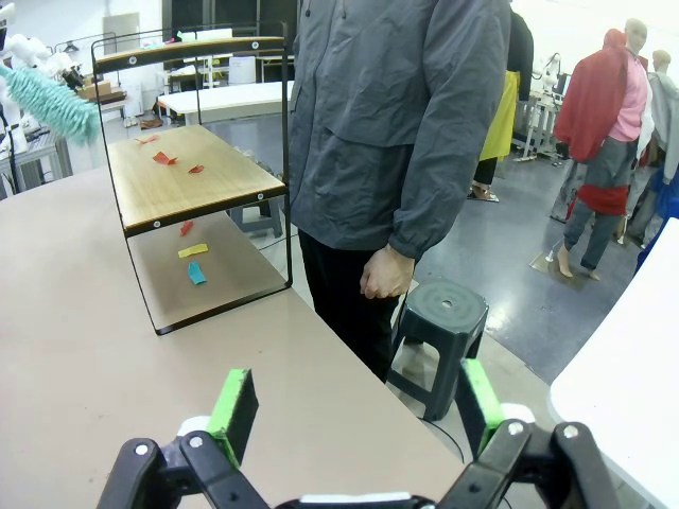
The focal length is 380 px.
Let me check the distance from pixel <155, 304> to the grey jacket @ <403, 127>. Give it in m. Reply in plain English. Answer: It's about 0.463 m.
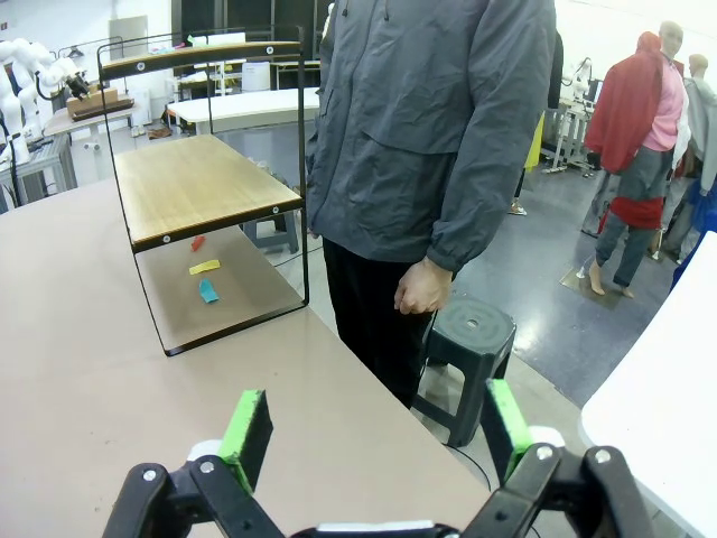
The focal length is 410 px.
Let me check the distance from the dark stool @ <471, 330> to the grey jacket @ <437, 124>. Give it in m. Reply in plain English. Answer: It's about 0.814 m.
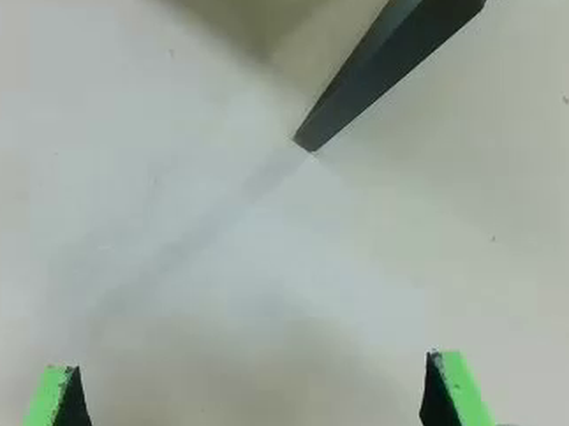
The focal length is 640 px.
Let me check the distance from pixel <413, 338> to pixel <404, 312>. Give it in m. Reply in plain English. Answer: It's about 0.012 m.
